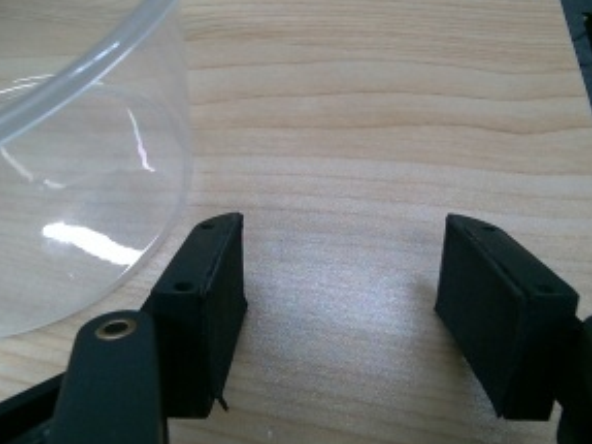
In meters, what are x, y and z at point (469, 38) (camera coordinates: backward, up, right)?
(-0.161, 0.067, 0.063)

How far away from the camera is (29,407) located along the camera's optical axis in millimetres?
62

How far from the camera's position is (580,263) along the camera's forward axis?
115mm

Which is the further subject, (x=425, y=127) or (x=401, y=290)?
(x=425, y=127)

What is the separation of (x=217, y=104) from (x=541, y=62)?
11.3 cm

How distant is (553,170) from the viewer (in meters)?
0.13

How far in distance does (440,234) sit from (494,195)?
0.070 feet

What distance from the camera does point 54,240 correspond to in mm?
120

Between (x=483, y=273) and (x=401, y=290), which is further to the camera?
(x=401, y=290)

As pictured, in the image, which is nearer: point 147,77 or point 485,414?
point 485,414

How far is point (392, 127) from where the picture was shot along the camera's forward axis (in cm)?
14.0

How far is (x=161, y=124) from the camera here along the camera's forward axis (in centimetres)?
14.1

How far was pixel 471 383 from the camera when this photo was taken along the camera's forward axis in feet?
0.33

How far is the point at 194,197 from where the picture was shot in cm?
12.7

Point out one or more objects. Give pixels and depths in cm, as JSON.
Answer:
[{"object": "bowl", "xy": [13, 178], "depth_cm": 12.8}]

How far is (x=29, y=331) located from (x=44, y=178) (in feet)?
0.15

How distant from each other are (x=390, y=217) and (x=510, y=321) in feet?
0.19

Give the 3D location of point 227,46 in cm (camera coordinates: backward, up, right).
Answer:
(-16.0, 6.3, -2.4)
